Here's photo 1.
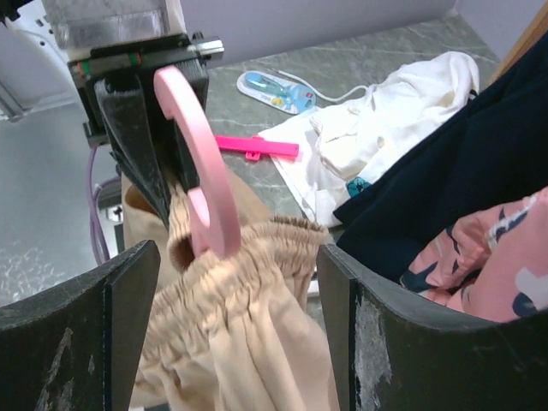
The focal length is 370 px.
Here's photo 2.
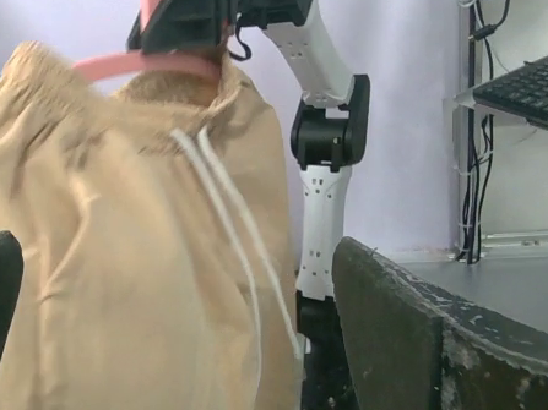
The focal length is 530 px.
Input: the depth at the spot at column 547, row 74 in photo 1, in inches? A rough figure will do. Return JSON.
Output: {"estimate_in": 10}
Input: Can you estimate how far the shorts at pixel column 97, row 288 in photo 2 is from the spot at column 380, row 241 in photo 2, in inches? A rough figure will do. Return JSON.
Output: {"estimate_in": 35}
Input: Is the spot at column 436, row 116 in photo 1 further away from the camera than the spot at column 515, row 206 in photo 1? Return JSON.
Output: {"estimate": true}
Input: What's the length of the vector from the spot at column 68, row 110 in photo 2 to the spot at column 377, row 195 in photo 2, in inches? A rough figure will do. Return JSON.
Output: {"estimate_in": 33}
